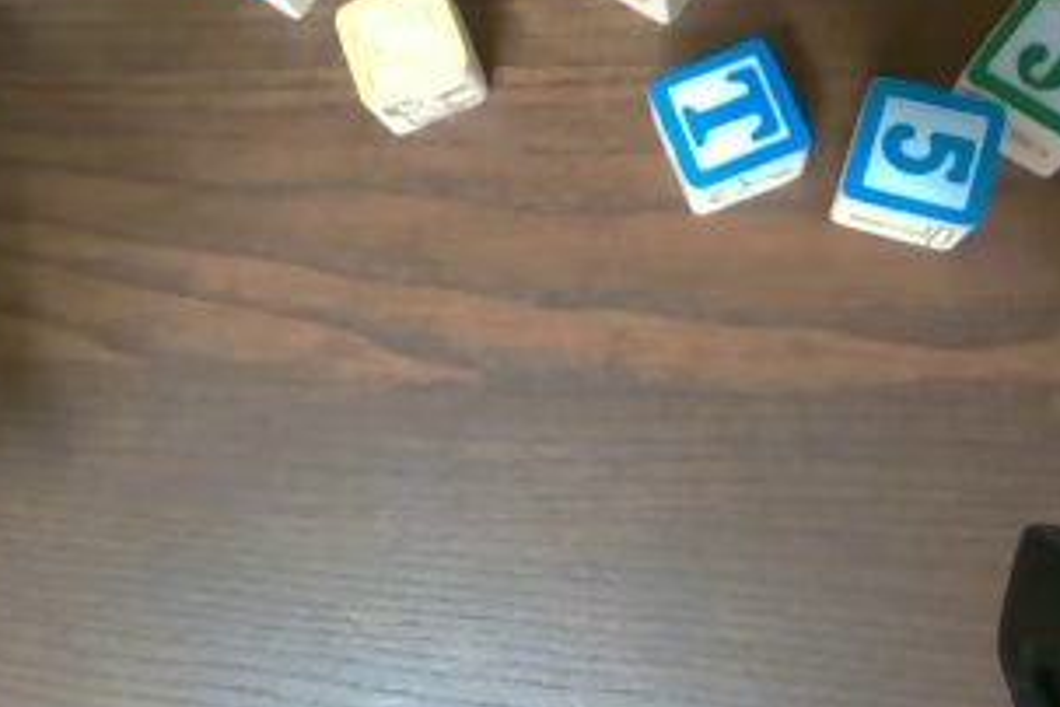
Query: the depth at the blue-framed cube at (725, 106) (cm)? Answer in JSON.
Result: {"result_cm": 27}
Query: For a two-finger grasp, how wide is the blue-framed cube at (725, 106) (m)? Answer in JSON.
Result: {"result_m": 0.03}
